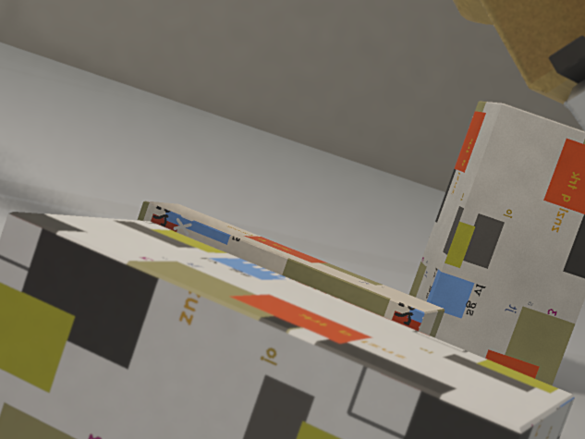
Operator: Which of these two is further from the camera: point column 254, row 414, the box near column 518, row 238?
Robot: box near column 518, row 238
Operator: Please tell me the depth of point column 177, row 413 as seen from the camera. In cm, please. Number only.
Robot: 26.7
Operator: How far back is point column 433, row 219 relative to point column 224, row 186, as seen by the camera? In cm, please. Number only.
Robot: 80.2
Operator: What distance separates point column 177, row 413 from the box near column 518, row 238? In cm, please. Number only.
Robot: 52.1
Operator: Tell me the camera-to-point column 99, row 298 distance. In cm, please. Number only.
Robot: 27.6
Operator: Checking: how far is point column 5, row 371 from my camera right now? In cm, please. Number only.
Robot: 28.4
